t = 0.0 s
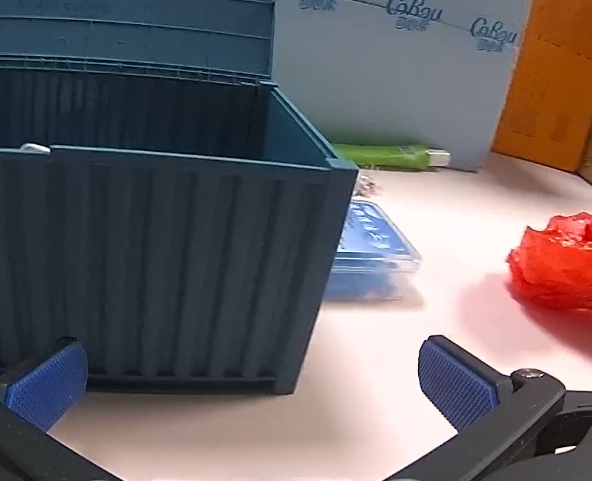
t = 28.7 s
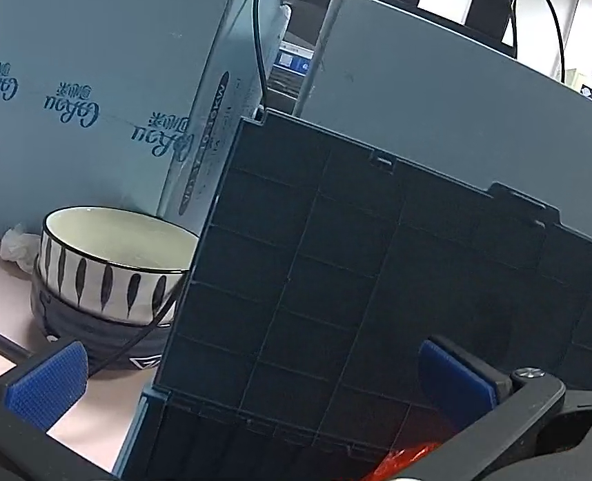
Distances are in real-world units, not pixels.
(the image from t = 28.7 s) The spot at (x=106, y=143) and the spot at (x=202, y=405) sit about 248 mm from each other.
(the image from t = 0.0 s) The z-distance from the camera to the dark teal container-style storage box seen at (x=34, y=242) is 132 mm.
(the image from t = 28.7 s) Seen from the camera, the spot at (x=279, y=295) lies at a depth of 161 mm.
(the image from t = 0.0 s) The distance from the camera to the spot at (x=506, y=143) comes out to 590 mm.
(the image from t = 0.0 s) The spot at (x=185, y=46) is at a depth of 218 mm.
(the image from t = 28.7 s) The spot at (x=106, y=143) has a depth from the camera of 350 mm.
